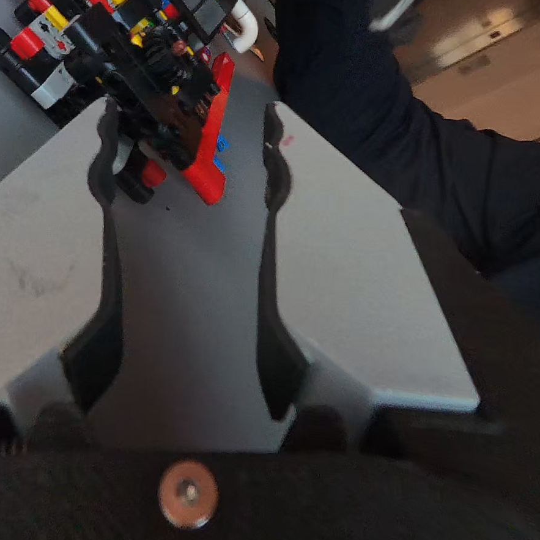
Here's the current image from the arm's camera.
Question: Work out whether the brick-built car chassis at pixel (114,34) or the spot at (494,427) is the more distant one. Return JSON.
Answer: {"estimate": "brick-built car chassis at pixel (114,34)"}

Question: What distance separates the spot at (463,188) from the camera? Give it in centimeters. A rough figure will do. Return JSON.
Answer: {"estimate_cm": 43}

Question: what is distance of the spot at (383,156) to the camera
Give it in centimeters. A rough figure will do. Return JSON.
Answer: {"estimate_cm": 43}

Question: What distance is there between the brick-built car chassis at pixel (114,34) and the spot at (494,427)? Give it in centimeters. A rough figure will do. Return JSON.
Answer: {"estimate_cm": 13}

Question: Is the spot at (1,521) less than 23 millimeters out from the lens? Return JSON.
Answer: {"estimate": false}

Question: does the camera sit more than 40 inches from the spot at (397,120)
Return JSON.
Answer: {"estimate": false}

